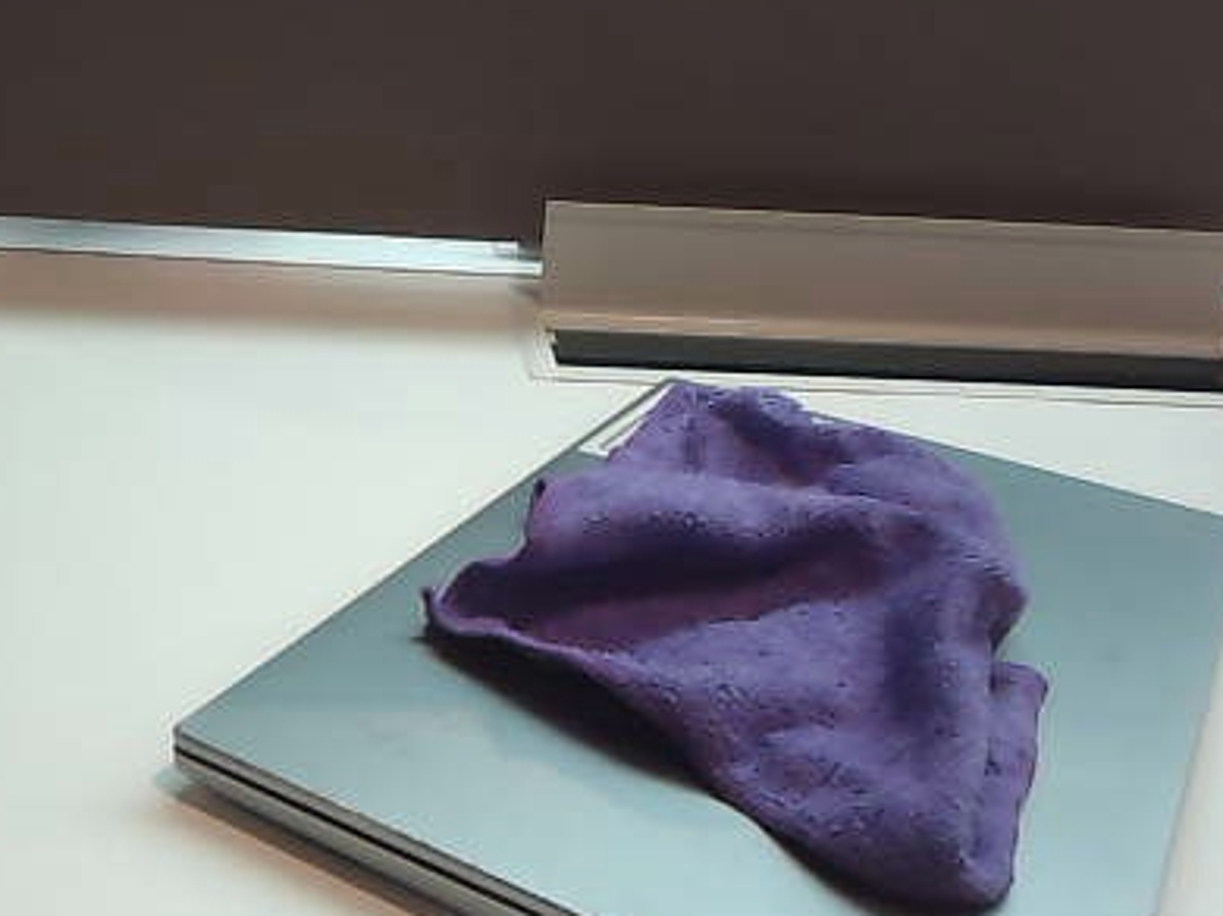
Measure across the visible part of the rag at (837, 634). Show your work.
Actual span: about 14.7 cm
Opposite edges: (565, 473), (1037, 753)
Span in pixels = sqrt((1037 - 565)^2 + (753 - 473)^2) = 549 px
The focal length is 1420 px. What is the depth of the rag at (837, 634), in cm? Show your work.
Depth = focal length * actual span / span in pixels = 1420 * 14.7 / 549 = 38.0 cm
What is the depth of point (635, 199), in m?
0.79
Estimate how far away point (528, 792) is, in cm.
35.5
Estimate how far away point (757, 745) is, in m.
0.36
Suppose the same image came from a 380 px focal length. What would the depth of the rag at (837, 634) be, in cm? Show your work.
Depth = focal length * actual span / span in pixels = 380 * 14.7 / 549 = 10.2 cm
